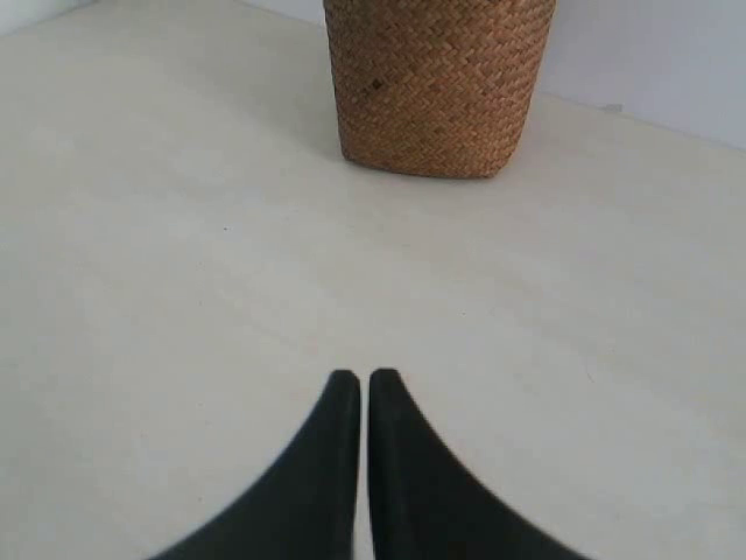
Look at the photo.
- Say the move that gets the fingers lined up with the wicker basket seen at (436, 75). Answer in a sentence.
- The offset is 61 millimetres right and 44 millimetres up.
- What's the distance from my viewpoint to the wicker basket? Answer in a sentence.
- I'd estimate 493 millimetres.
